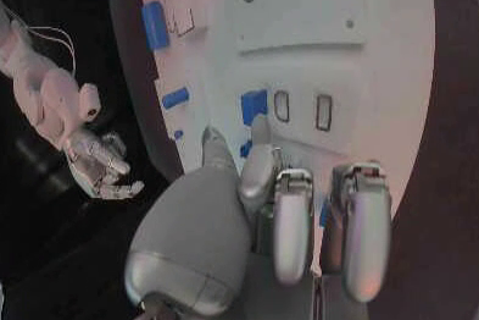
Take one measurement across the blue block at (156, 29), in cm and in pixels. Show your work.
True span ≈ 5.9 cm
Opposite edges: (151, 3), (160, 48)
Span in the image = √((160 − 151)² + (48 − 3)²) = 46 px
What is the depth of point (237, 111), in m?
0.180
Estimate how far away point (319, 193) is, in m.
0.147
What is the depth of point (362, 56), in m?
0.080
